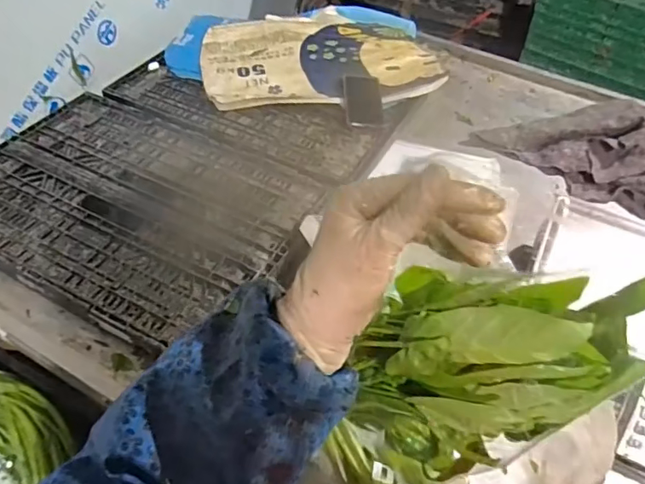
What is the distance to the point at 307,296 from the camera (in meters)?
0.280

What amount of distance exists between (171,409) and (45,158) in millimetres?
834

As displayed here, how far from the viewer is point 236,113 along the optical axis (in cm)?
106.4

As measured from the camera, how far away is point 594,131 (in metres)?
1.014

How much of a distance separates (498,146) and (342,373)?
0.891 metres

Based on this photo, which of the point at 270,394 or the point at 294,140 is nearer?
the point at 270,394

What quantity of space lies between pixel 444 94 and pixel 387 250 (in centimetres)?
103.2

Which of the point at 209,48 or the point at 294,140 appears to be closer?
the point at 294,140

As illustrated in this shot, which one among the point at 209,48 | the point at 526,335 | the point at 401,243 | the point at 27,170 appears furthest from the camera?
the point at 209,48

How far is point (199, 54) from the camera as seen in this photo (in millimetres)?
1211

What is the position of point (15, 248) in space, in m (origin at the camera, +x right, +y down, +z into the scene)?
(-0.482, 0.010, 0.808)

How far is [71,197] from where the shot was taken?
0.895 meters

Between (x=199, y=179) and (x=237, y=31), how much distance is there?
55.3 cm

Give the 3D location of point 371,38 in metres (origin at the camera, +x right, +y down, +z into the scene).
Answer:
(0.123, -0.512, 1.264)

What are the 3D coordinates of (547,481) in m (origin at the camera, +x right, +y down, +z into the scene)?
(0.271, 0.288, 0.593)

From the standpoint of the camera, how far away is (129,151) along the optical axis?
0.993 m

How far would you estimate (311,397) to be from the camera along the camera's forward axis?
272mm

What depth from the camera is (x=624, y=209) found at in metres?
0.955

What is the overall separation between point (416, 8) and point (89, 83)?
1164 millimetres

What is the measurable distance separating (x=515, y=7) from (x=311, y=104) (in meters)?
1.372

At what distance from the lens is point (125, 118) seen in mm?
1055

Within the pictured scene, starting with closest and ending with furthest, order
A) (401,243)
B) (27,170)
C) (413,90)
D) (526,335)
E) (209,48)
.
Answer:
(401,243)
(526,335)
(27,170)
(413,90)
(209,48)
